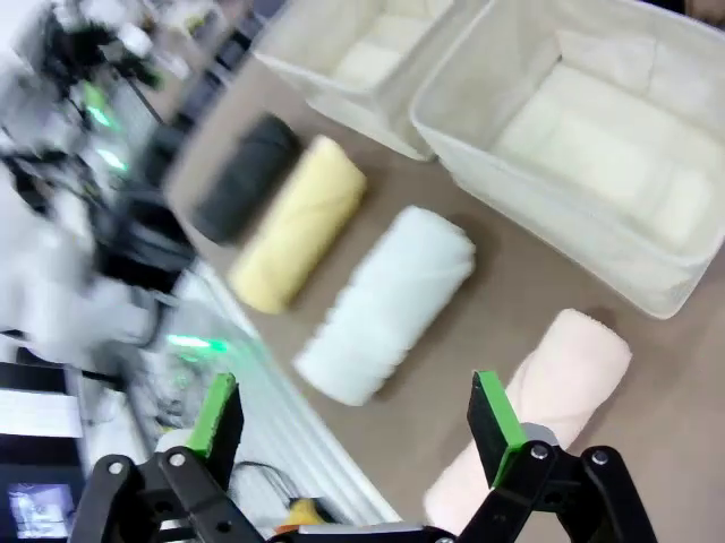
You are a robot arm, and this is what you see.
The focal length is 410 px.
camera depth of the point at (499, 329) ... 15.1 in
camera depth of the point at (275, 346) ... 21.4 in
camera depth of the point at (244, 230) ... 25.1 in
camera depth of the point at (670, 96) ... 11.7 in
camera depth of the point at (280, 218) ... 19.3 in
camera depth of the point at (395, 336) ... 15.4 in
